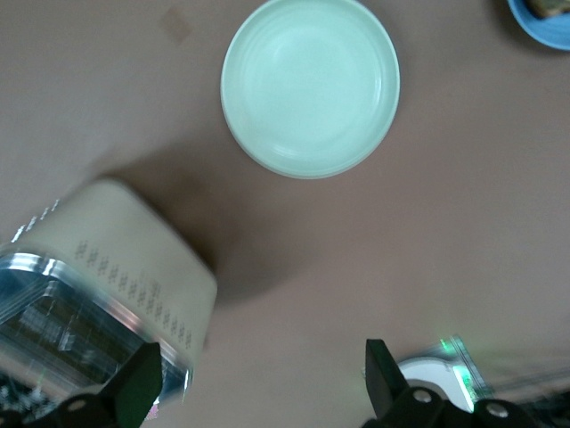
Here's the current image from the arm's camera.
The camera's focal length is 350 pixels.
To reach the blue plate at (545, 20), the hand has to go right.
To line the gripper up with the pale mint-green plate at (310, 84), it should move 3.6cm to the right and 19.5cm up.
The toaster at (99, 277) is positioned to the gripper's left.
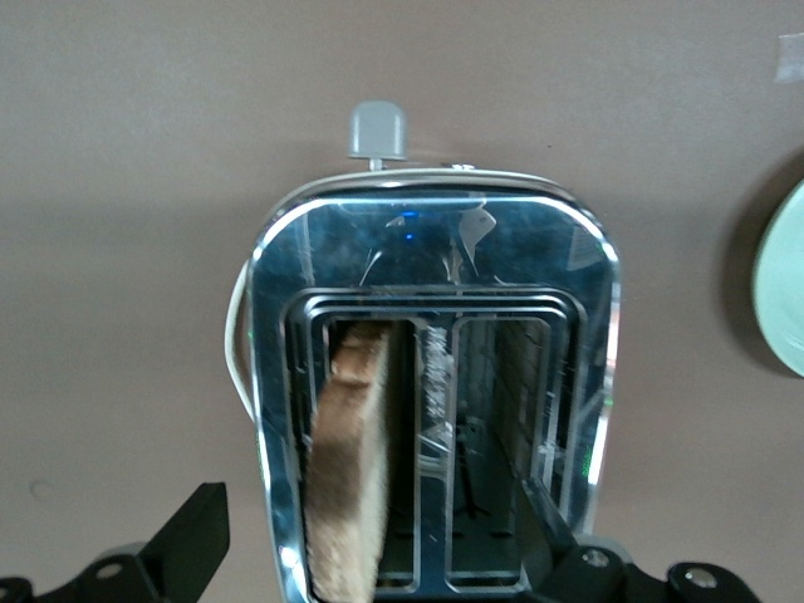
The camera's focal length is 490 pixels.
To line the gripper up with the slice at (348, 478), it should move 0.9cm to the left and 0.4cm up.
